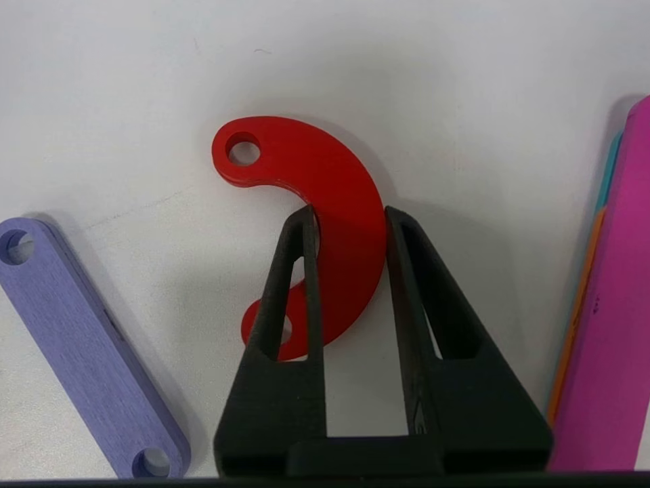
1. Guess how far point (x=537, y=154) is from the lens.
12.7 centimeters
2. Give me the range from the camera to point (x=75, y=102).
13.2 centimeters
3. How far back from the lens is the purple strip at pixel (x=83, y=346)?
11.8 centimeters
4. distance camera point (x=309, y=110)
13.0 centimeters
